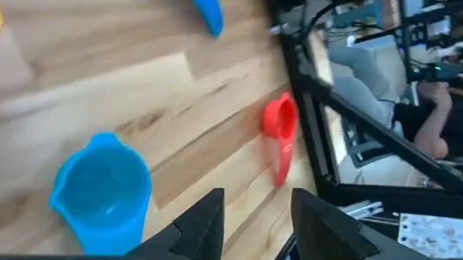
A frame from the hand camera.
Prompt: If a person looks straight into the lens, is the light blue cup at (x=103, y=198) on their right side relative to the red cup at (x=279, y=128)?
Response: Yes

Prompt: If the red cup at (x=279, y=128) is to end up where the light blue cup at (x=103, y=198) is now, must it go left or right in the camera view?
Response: Left

